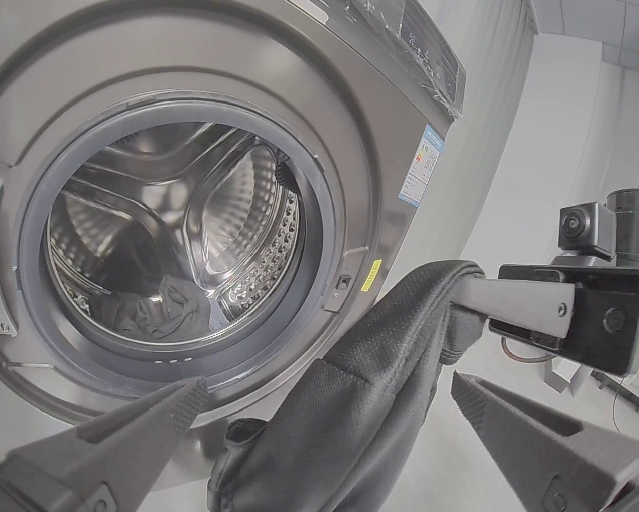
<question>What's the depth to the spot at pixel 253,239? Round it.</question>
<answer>About 57 cm.</answer>
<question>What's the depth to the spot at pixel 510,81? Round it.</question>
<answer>About 162 cm.</answer>
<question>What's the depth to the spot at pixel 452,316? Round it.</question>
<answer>About 11 cm.</answer>
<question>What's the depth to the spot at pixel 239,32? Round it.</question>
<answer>About 15 cm.</answer>
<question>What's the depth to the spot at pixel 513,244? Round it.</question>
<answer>About 202 cm.</answer>
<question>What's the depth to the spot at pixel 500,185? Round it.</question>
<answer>About 208 cm.</answer>
